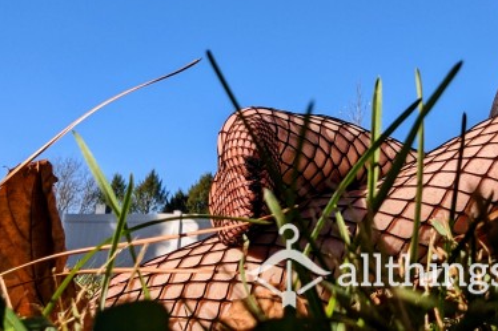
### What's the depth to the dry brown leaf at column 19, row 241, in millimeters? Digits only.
696

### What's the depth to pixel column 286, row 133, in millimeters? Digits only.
949

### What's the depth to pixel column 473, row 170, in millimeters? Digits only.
855

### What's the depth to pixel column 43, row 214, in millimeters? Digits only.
703

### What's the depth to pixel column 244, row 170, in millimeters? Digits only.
853

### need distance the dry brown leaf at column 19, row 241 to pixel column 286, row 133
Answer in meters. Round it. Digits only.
0.31

